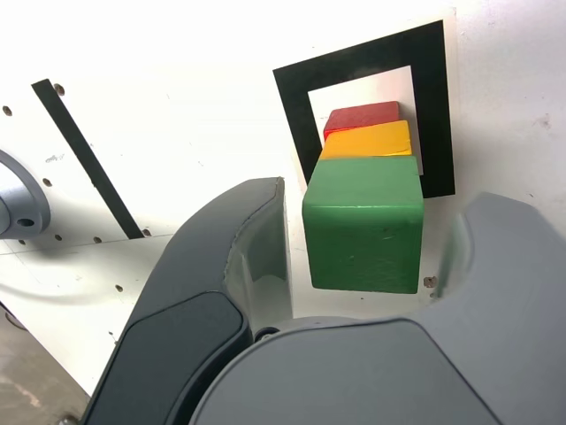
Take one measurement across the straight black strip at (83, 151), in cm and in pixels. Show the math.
Actual size ≈ 14.9 cm
Endpoints: (39, 82), (137, 237)
Size in pixels = sqrt((137 - 39)^2 + (237 - 82)^2) = 183 px
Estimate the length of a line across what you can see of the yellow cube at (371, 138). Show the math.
Actual size ≈ 3.9 cm
Endpoints: (326, 141), (409, 137)
Size in pixels = sqrt((409 - 326)^2 + (141 - 137)^2) = 83 px
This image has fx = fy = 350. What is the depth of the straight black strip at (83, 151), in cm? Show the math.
Distance from the camera = focal length * actual size / size in pixels = 350 * 14.9 / 183 = 28.5 cm
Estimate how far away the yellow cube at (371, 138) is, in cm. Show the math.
Distance from the camera = focal length * actual size / size in pixels = 350 * 3.9 / 83 = 16.4 cm
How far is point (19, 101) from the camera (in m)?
0.28
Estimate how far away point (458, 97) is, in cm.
19.7
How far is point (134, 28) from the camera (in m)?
0.22
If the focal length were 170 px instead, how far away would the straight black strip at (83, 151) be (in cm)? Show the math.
Distance from the camera = focal length * actual size / size in pixels = 170 * 14.9 / 183 = 13.8 cm
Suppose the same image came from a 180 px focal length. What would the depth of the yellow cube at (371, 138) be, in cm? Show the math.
Distance from the camera = focal length * actual size / size in pixels = 180 * 3.9 / 83 = 8.5 cm
